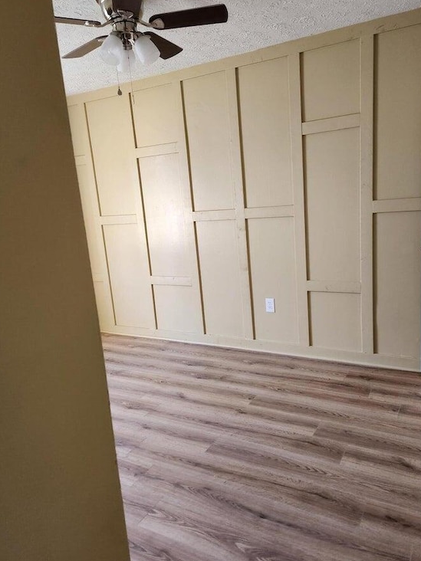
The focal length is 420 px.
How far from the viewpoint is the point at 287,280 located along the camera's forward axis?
136 inches

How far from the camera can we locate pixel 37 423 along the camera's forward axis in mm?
758

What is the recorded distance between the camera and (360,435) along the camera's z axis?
2340 millimetres

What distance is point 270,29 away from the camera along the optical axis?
2.81 m

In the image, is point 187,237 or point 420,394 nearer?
point 420,394

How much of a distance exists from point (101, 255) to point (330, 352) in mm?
2552

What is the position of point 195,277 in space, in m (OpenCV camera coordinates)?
(-0.14, -0.03, 3.89)

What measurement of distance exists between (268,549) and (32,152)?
1662 mm

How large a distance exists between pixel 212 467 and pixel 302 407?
0.81 metres

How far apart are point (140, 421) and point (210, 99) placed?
8.45 ft

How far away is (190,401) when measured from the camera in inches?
115

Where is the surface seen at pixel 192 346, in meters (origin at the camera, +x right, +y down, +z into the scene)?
(-0.17, 0.64, 4.01)

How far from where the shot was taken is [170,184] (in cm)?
386

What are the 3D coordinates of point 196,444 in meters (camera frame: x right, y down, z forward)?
(-0.08, 0.95, 2.39)

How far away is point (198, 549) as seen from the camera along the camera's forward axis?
5.45 feet

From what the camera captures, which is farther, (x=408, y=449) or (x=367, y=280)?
(x=367, y=280)

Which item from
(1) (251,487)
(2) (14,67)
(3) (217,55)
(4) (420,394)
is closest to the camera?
(2) (14,67)

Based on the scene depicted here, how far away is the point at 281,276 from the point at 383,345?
0.95 metres

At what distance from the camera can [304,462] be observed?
215cm

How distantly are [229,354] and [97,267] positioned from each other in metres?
1.81

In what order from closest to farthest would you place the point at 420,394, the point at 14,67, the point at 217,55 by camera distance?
the point at 14,67, the point at 420,394, the point at 217,55

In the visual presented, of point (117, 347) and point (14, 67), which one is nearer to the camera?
point (14, 67)

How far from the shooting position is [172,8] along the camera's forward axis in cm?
249
